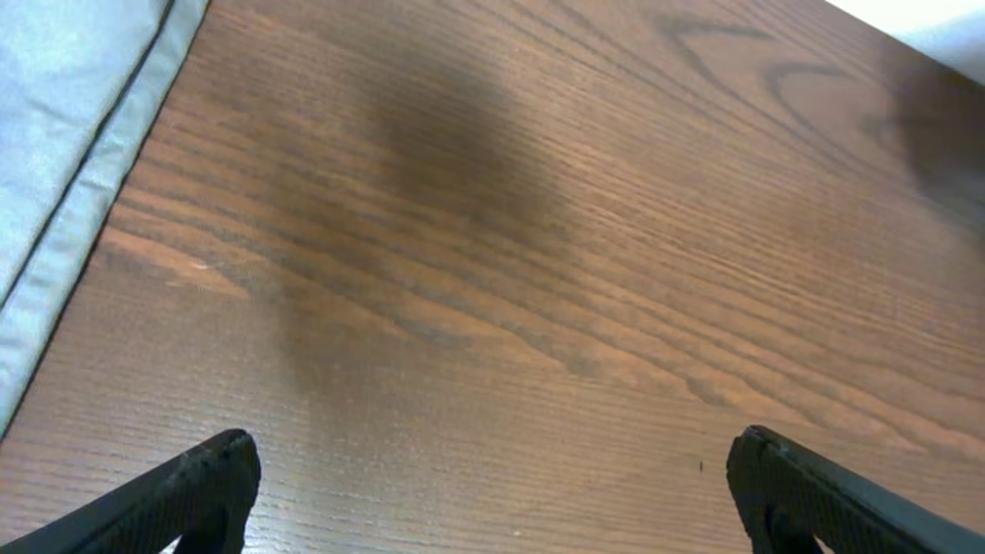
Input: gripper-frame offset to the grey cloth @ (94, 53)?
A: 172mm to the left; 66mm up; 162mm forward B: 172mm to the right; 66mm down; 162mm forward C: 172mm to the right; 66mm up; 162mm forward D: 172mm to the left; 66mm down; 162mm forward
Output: A: 172mm to the left; 66mm up; 162mm forward
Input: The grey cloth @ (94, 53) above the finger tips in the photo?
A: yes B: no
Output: A: yes
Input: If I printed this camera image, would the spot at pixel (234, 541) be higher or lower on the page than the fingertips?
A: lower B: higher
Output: A: lower
